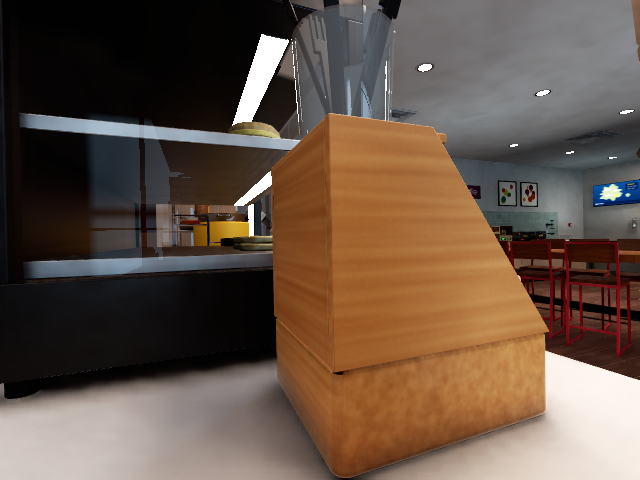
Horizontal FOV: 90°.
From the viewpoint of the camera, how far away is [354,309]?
200 mm

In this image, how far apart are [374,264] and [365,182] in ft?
0.174

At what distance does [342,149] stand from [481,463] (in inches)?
8.94

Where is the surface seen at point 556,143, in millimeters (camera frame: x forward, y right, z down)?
(6050, 4509, -1840)

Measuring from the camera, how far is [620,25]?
2.631 metres

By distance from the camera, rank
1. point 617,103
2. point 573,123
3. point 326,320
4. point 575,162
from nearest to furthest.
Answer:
point 326,320 < point 617,103 < point 573,123 < point 575,162

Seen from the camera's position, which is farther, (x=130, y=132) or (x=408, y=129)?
(x=130, y=132)

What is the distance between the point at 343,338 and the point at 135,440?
189 millimetres

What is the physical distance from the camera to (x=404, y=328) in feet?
0.702

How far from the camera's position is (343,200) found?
19.7 cm

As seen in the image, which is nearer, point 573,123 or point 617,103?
point 617,103

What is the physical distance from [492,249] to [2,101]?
46.2cm

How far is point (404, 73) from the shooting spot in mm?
3335

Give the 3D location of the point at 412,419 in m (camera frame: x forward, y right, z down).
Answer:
(0.216, 0.063, 0.122)

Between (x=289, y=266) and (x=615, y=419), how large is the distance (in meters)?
0.296

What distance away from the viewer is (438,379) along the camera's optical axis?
224 mm

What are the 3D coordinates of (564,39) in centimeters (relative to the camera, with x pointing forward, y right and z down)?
(280.6, 216.2, -177.3)

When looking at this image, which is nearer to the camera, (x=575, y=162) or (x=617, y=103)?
(x=617, y=103)

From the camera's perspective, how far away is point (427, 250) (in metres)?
0.221

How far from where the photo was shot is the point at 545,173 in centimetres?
809.2

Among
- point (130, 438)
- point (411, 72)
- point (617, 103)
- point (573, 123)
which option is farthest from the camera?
point (573, 123)

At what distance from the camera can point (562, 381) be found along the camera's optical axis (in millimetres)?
328
